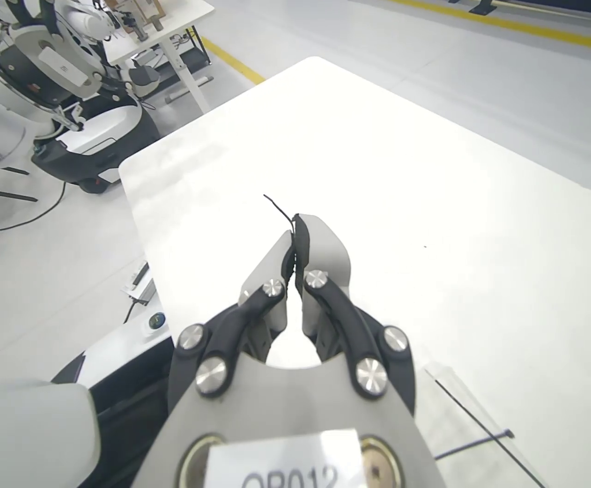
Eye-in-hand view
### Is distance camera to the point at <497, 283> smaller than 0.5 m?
Yes

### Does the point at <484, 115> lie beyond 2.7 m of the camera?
No

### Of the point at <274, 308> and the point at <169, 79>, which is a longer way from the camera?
The point at <169, 79>

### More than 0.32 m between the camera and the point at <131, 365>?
Yes

